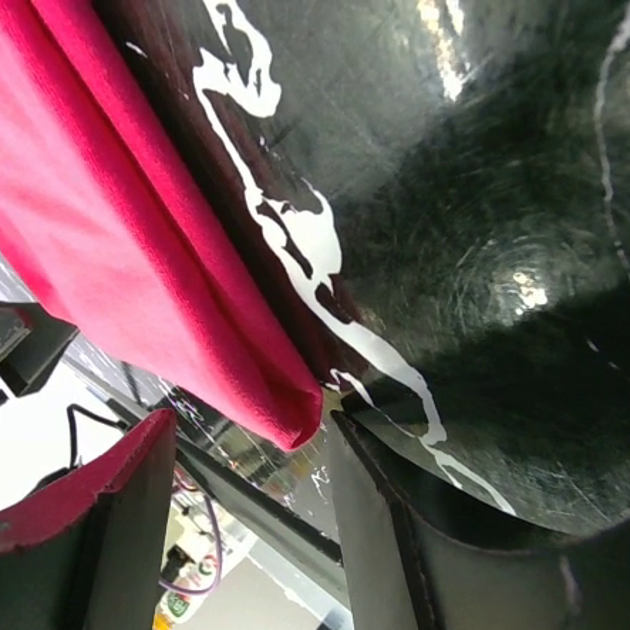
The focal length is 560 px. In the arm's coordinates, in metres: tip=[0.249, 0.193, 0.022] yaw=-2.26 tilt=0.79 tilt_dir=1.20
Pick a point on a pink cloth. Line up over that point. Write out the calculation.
Pink cloth: pixel (16, 98)
Going straight down, the gripper lands at: (250, 419)
Offset right in the picture ≈ -0.063 m
Offset up in the picture ≈ 0.067 m
Picture right, in the arm's axes = (cos(yaw), sin(yaw)) = (cos(-2.26), sin(-2.26)) = (-0.636, -0.772)
Picture up, in the arm's axes = (-sin(yaw), cos(yaw)) = (0.772, -0.636)
Move = offset right · picture right + offset up · picture up = -0.063 · (-0.636, -0.772) + 0.067 · (0.772, -0.636) = (0.092, 0.006) m
New position = tip + move = (0.249, 0.193) + (0.092, 0.006) = (0.341, 0.199) m
Distance to move = √(0.092² + 0.006²) = 0.092 m
Lined up to begin with (within 0.02 m)? 0.092 ≥ 0.02, so no
